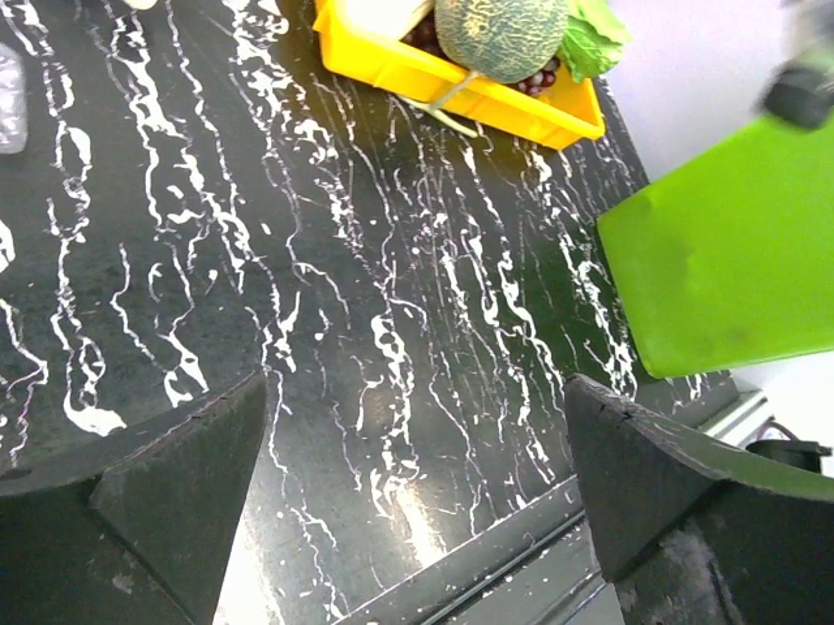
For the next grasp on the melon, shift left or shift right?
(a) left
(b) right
b
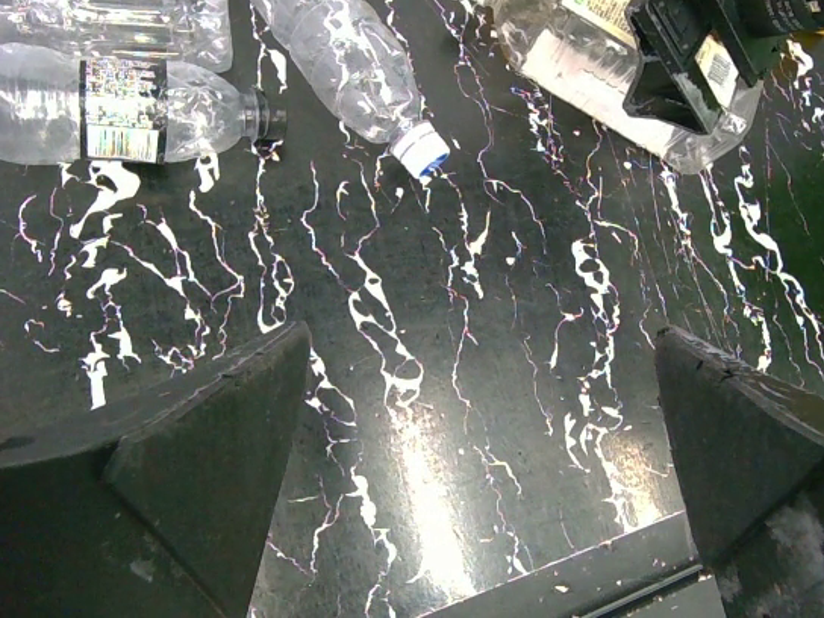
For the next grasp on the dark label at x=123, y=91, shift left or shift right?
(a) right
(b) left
b
